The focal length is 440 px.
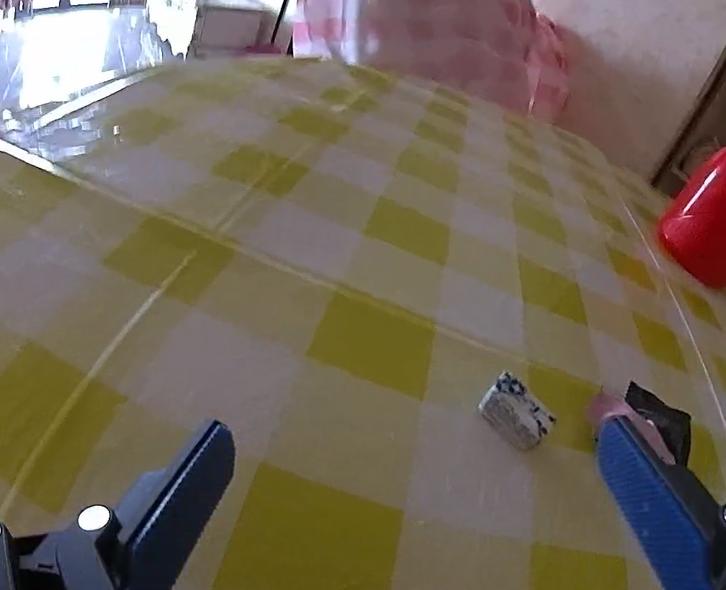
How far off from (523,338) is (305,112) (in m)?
0.30

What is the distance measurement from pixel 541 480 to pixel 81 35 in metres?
4.15

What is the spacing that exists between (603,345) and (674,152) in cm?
99.4

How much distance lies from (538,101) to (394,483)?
1.20 metres

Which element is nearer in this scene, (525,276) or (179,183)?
(179,183)

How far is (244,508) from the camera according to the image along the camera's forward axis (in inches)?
5.46

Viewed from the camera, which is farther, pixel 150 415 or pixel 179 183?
pixel 179 183

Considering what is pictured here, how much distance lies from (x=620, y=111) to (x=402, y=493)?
47.87 inches

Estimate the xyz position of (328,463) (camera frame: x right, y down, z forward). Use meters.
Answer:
(-0.014, 0.064, 0.162)

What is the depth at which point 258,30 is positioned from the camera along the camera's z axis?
2.49m

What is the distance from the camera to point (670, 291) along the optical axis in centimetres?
39.4

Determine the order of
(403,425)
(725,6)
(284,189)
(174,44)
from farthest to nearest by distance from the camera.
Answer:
(174,44), (725,6), (284,189), (403,425)

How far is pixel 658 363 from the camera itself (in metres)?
0.28

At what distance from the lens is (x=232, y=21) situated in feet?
7.74

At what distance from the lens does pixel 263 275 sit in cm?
22.7

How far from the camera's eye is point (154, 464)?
138mm

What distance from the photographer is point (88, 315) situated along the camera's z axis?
17.2cm

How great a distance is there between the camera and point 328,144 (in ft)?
1.20

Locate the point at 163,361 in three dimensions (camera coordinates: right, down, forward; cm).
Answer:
(-8.3, 2.7, 17.1)

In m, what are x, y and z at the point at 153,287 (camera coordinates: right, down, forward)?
(-0.101, -0.004, 0.196)

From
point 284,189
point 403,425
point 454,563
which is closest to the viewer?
point 454,563

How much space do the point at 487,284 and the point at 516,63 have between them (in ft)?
3.17

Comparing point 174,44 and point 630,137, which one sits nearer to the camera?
point 630,137
